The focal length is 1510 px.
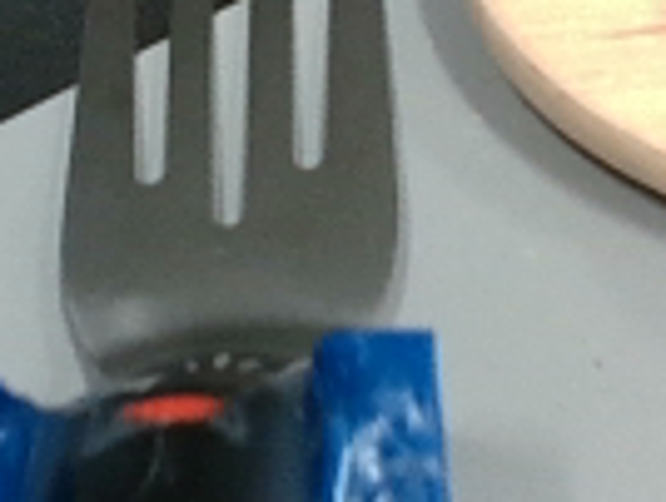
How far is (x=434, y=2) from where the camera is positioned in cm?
20.9

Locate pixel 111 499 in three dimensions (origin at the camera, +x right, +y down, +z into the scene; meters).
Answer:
(-0.018, 0.021, 0.128)

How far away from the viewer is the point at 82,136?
201 mm

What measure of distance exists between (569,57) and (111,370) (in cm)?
6.6

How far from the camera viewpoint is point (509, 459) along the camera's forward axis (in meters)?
0.172

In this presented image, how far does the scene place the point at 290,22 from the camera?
0.685ft

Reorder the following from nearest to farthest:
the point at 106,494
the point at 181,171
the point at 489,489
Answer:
the point at 106,494
the point at 489,489
the point at 181,171

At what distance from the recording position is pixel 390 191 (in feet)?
0.627

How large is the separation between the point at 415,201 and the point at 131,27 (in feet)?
0.167

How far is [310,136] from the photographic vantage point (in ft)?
0.646

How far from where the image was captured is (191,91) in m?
0.204

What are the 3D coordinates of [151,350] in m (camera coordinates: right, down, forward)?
(-0.022, 0.012, 0.181)

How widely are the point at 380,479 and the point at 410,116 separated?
8.3 centimetres

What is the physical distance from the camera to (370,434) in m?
0.125

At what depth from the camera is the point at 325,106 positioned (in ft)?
0.654

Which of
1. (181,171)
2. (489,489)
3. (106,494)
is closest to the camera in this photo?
(106,494)

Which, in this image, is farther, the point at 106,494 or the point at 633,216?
the point at 633,216

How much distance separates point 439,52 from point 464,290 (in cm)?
3.8

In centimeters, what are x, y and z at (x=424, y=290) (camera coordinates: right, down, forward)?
(1.1, 0.5, 18.4)

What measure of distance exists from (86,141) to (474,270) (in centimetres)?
5.5

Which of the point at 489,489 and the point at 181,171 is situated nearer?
the point at 489,489

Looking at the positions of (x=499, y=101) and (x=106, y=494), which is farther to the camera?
(x=499, y=101)
